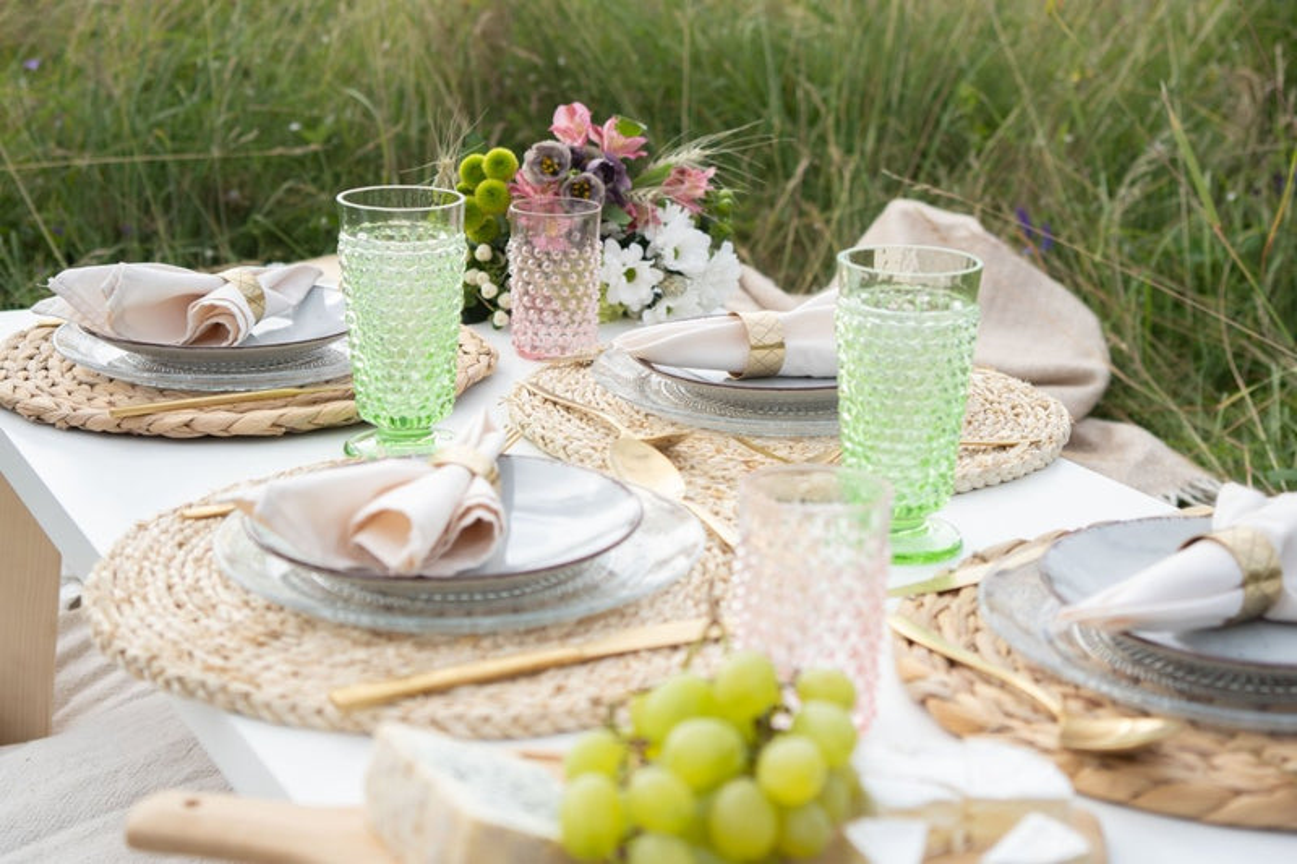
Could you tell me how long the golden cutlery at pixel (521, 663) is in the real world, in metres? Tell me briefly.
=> Looks like 0.20 meters.
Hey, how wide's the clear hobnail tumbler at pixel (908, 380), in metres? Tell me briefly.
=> Just about 0.08 meters.
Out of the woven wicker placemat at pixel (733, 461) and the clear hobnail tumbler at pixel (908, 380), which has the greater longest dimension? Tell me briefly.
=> The woven wicker placemat, I'd say.
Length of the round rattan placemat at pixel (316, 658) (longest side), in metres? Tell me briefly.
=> 0.33 meters end to end.
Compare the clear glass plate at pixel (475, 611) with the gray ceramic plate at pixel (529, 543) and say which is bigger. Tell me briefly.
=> The clear glass plate, by longest dimension.
